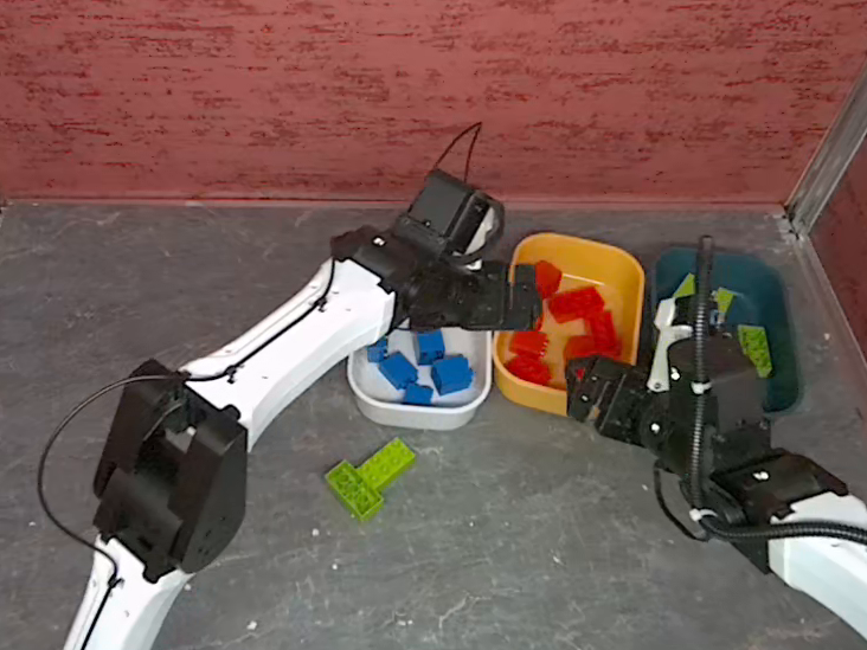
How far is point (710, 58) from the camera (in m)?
1.077
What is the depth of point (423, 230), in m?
0.747
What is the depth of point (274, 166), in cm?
122.1
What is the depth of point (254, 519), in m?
0.938
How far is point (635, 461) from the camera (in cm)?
99.4
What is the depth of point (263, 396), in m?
0.589
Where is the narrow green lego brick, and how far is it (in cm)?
(353, 489), 94.6 cm
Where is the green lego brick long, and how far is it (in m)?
(386, 465), 0.963 m
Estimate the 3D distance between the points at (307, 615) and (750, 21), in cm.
85.8
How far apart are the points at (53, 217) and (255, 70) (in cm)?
38.0
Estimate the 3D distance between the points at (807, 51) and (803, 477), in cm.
67.6
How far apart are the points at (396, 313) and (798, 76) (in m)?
0.734
